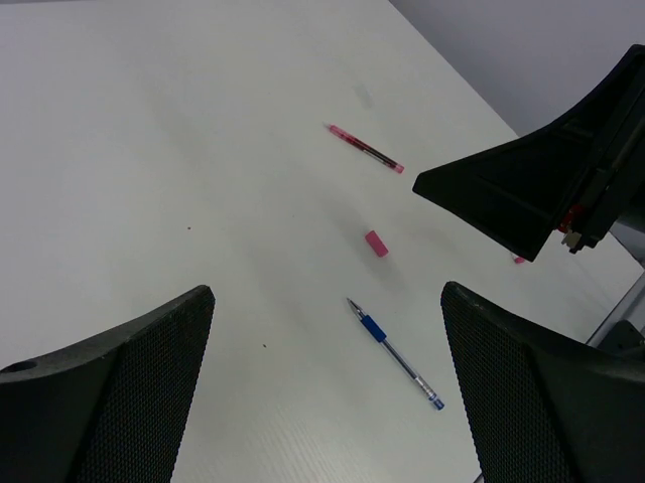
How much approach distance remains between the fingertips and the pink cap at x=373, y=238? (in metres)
0.209m
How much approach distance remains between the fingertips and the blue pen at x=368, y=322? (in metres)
0.109m
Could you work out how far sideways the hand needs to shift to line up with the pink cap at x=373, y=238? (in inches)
right 2.1in
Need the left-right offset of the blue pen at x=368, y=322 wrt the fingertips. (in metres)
right 0.042m
